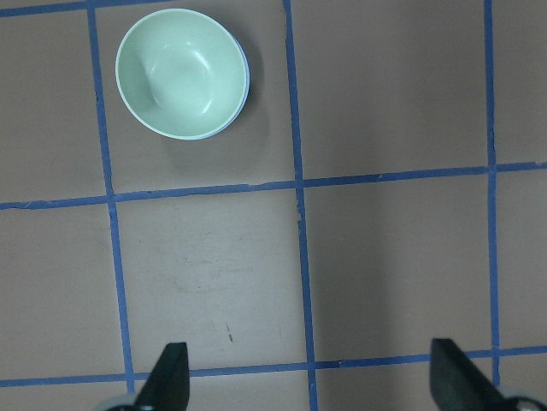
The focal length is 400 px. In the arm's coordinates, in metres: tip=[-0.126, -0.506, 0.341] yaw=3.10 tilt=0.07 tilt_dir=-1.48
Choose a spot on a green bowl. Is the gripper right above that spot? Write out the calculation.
Green bowl: at (181, 64)
Going straight down, the gripper lands at: (290, 241)
Error right in the picture ≈ -0.128 m
Error up in the picture ≈ 0.219 m
Picture right, in the arm's axes = (cos(yaw), sin(yaw)) = (cos(3.10), sin(3.10)) = (-0.999, 0.042)
Picture up, in the arm's axes = (-sin(yaw), cos(yaw)) = (-0.042, -0.999)
Move = error right × picture right + error up × picture up = -0.128 × (-0.999, 0.042) + 0.219 × (-0.042, -0.999) = (0.119, -0.224) m
Goal = tip + move = (-0.126, -0.506) + (0.119, -0.224) = (-0.007, -0.730) m
Length of the move = √(0.119² + (-0.224)²) = 0.254 m
Lined up (within 0.02 m)? 0.254 ≥ 0.02, so no
